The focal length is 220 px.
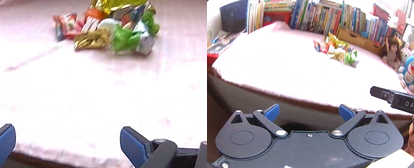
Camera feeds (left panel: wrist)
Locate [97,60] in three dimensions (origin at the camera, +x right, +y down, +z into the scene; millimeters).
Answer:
(-10, -40, 378)

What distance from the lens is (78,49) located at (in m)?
0.409

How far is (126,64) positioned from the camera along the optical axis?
1.196ft

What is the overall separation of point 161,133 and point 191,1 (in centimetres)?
46.9

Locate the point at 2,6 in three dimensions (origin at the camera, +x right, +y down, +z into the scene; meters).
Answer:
(-0.329, -0.259, 0.649)

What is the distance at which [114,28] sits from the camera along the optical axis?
38.1 cm

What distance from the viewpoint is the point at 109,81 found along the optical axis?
336 mm

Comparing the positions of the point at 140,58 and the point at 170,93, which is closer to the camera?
the point at 170,93

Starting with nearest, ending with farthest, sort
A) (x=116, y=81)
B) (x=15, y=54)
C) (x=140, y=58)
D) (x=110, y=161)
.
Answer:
(x=110, y=161), (x=116, y=81), (x=140, y=58), (x=15, y=54)

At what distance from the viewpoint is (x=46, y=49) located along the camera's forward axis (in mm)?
419

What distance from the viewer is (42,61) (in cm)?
38.9

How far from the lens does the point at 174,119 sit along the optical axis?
27.0 cm

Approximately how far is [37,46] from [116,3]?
0.205m

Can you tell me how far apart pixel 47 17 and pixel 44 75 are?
10.22 inches

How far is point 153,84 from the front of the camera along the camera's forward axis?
32.2 centimetres

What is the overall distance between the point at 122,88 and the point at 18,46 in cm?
25.6

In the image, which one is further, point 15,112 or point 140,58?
point 140,58

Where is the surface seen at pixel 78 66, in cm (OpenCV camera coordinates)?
(-4.2, -3.0, 37.0)

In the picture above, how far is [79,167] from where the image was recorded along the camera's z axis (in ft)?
0.763

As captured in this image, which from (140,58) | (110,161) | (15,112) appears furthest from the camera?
(140,58)

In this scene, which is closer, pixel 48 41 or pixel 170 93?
pixel 170 93

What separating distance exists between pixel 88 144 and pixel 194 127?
133 mm

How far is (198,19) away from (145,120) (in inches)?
13.29
